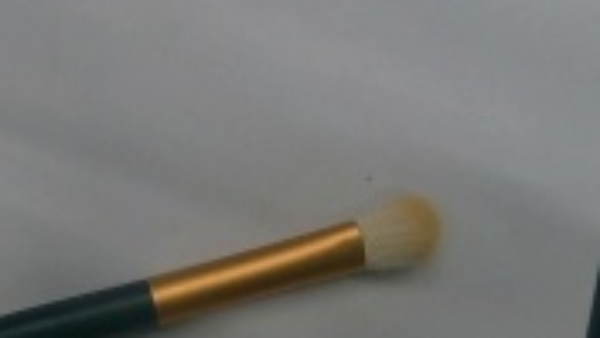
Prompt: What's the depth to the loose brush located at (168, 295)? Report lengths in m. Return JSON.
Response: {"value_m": 0.11}

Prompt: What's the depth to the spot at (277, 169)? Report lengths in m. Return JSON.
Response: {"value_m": 0.13}

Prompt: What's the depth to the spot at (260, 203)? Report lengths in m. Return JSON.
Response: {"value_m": 0.12}

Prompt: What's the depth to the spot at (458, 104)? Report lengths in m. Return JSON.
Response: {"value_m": 0.14}

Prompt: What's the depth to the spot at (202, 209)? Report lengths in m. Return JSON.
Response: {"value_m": 0.12}

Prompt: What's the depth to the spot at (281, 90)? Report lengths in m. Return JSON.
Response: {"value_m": 0.13}

